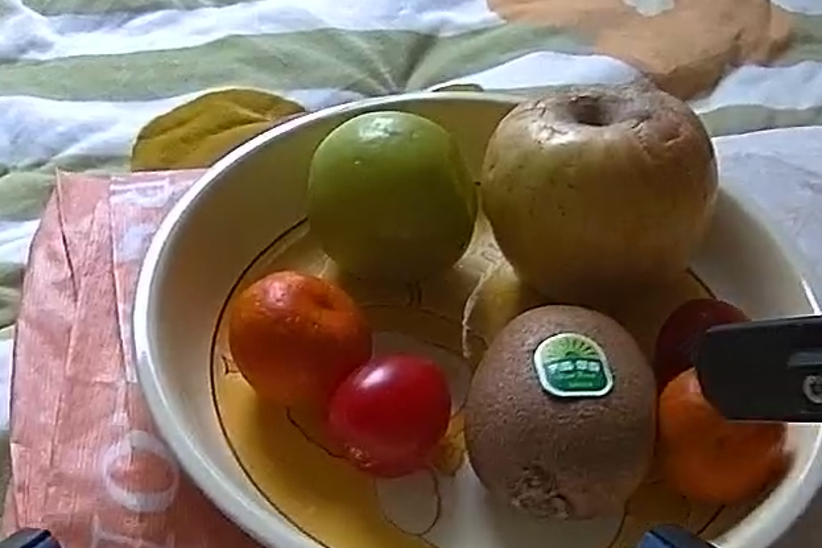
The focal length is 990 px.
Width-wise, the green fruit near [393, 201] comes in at 4.9 centimetres.
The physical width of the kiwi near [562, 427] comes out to 4.7 centimetres.
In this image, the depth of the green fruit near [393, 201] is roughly 28.0 centimetres.
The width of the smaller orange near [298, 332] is 3.6 centimetres.
